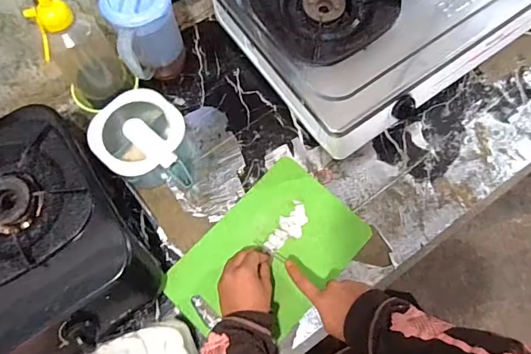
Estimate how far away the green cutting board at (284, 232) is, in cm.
69.7
